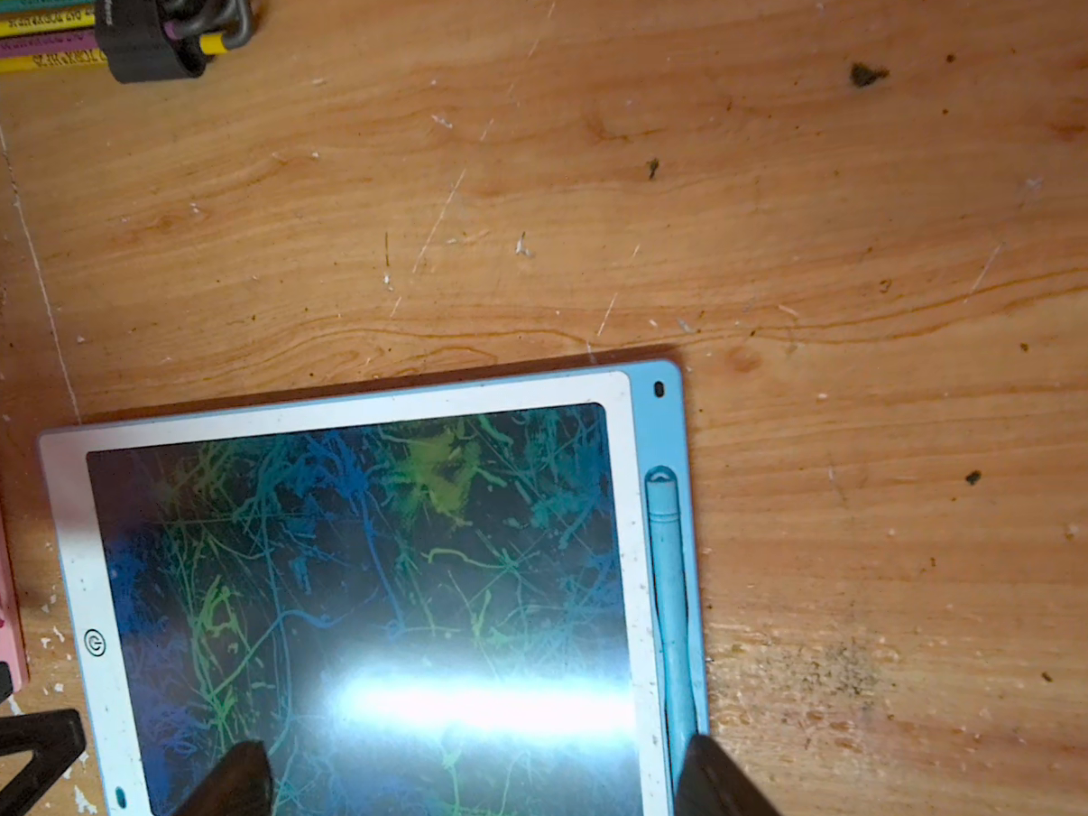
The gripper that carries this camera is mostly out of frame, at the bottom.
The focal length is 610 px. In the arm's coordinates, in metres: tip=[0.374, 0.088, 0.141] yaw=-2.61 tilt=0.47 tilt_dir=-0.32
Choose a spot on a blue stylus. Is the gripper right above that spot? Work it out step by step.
Blue stylus: at (671, 590)
Going straight down, the gripper lands at: (591, 547)
Offset right in the picture ≈ 0.027 m
Offset up in the picture ≈ -0.011 m
Picture right, in the arm's axes = (cos(yaw), sin(yaw)) = (cos(-2.61), sin(-2.61)) = (-0.862, -0.507)
Picture up, in the arm's axes = (-sin(yaw), cos(yaw)) = (0.507, -0.862)
Move = offset right × picture right + offset up × picture up = 0.027 × (-0.862, -0.507) + (-0.011) × (0.507, -0.862) = (-0.029, -0.004) m
Target = tip + move = (0.374, 0.088) + (-0.029, -0.004) = (0.345, 0.084) m
Length of the move = √((-0.029)² + (-0.004)²) = 0.029 m
Lined up (within 0.02 m)? 0.029 ≥ 0.02, so no
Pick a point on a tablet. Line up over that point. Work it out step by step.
Tablet: at (376, 601)
Going straight down, the gripper lands at: (591, 547)
Offset right in the picture ≈ -0.084 m
Offset up in the picture ≈ -0.030 m
Picture right, in the arm's axes = (cos(yaw), sin(yaw)) = (cos(-2.61), sin(-2.61)) = (-0.862, -0.507)
Picture up, in the arm's axes = (-sin(yaw), cos(yaw)) = (0.507, -0.862)
Move = offset right × picture right + offset up × picture up = -0.084 × (-0.862, -0.507) + (-0.030) × (0.507, -0.862) = (0.057, 0.068) m
Target = tip + move = (0.374, 0.088) + (0.057, 0.068) = (0.431, 0.156) m
Length of the move = √(0.057² + 0.068²) = 0.089 m
Already lined up (within 0.02 m)? 0.089 ≥ 0.02, so no
